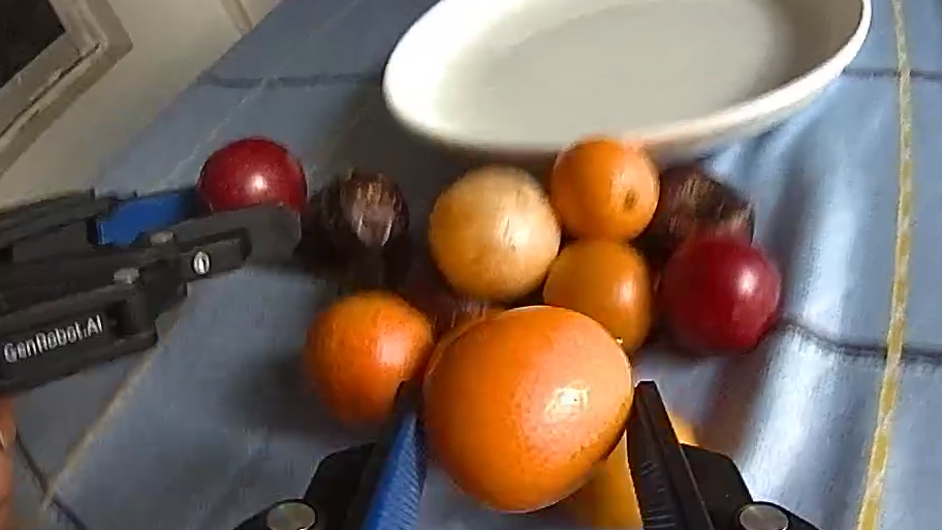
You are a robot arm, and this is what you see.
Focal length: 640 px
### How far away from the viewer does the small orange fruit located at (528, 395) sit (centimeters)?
10.5 centimeters

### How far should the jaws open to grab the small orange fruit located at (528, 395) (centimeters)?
3.9 centimeters

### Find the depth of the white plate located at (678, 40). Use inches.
13.2 inches

